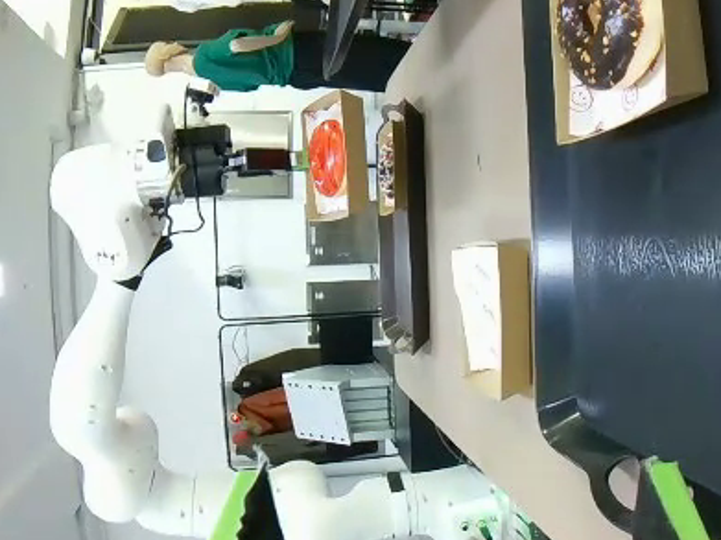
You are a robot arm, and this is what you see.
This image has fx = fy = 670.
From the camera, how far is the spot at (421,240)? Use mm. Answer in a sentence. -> From the viewpoint of this photo, the spot at (421,240) is 986 mm away.
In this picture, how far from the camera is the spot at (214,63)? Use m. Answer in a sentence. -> The spot at (214,63) appears at a camera distance of 2.870 m.
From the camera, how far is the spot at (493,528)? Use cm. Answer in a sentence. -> The distance from the camera to the spot at (493,528) is 106.6 cm.
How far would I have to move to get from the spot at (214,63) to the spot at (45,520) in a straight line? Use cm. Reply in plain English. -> Straight-line distance, the spot at (214,63) to the spot at (45,520): 266.3 cm.
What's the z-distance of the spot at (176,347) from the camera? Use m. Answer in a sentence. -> Seen from the camera, the spot at (176,347) lies at a depth of 4.391 m.
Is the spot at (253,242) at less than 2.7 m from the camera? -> no
